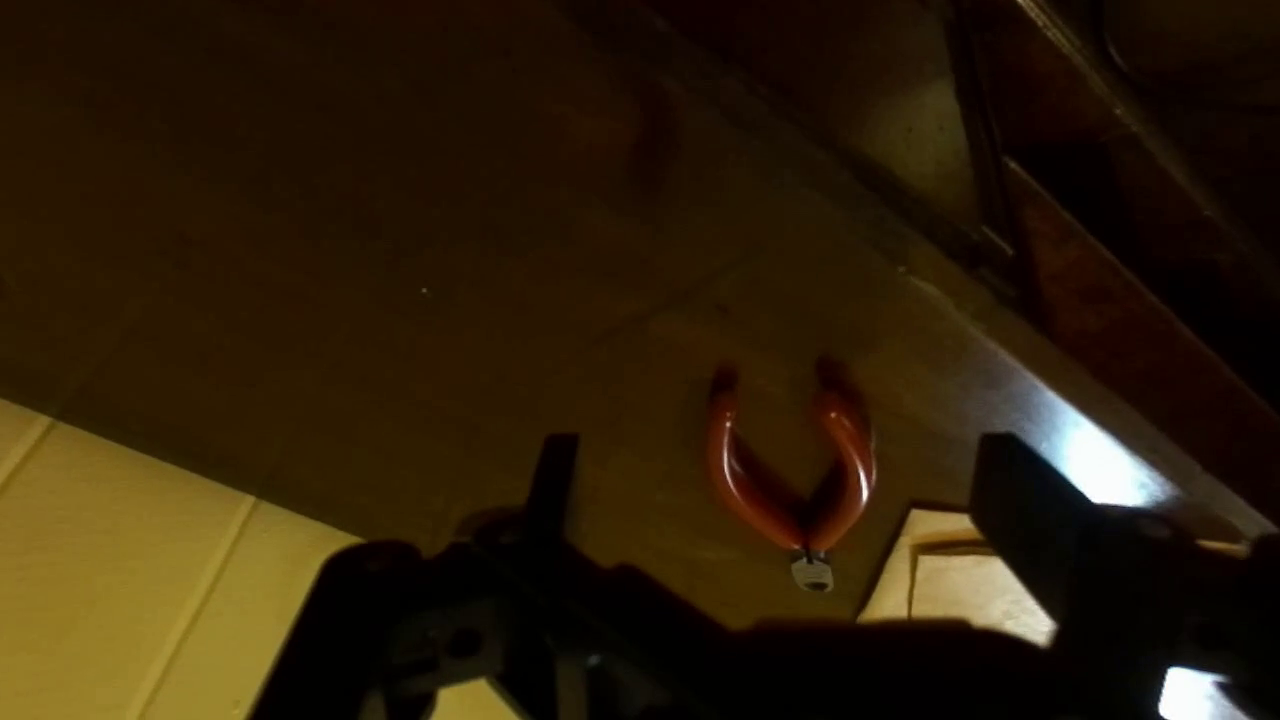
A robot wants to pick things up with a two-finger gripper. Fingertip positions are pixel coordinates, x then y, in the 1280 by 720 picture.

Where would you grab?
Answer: [[692, 504], [929, 504]]

